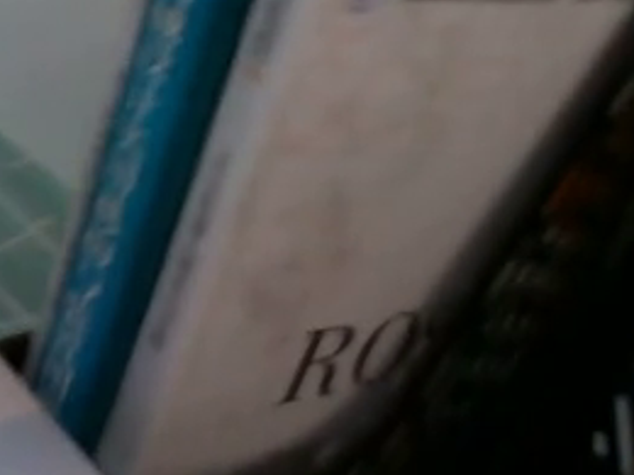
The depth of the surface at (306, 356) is forty-one centimetres.
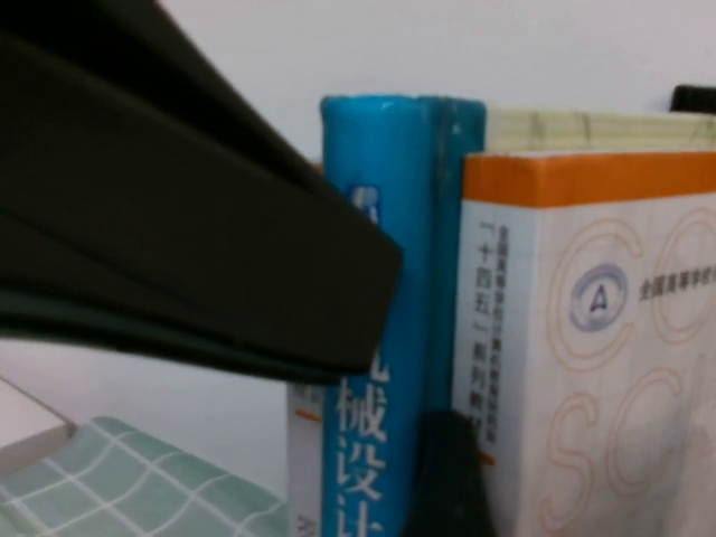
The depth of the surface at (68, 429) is fifty-one centimetres.
